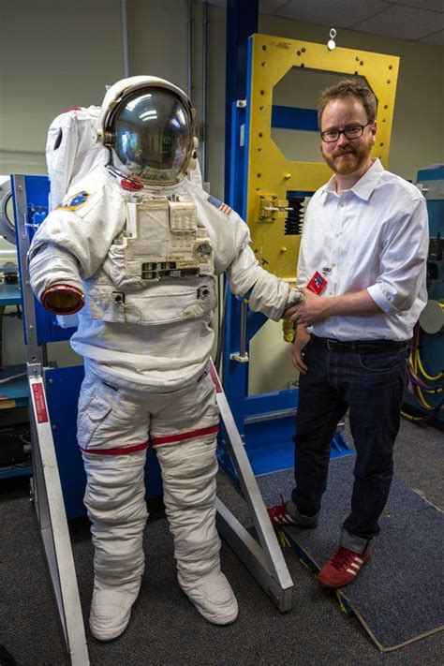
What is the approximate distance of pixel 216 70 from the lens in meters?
2.70

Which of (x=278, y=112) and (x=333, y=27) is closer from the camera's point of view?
(x=278, y=112)

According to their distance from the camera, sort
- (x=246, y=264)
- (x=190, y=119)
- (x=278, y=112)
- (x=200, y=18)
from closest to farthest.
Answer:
(x=190, y=119) → (x=246, y=264) → (x=278, y=112) → (x=200, y=18)

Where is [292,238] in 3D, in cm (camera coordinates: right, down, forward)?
(33, -44, 219)

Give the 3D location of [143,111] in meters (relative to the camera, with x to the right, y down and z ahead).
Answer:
(-0.20, -0.58, 1.23)

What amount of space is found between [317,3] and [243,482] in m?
2.54

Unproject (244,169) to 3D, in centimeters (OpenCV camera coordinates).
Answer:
(10, -72, 208)

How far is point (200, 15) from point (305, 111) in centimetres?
95

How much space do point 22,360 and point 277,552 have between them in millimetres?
1793

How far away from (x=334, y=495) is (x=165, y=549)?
2.73ft

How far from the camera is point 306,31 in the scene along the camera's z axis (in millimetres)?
2873

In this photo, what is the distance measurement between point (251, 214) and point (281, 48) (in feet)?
2.20

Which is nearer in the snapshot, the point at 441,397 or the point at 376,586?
the point at 376,586

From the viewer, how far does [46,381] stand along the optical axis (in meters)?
1.71

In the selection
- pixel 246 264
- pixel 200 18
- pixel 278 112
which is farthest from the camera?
pixel 200 18

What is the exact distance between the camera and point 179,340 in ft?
4.62

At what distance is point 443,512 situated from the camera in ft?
7.02

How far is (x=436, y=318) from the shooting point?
2752 mm

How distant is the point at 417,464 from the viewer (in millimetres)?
2564

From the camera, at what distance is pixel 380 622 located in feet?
5.11

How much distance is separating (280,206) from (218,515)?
135cm

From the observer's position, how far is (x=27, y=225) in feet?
5.34
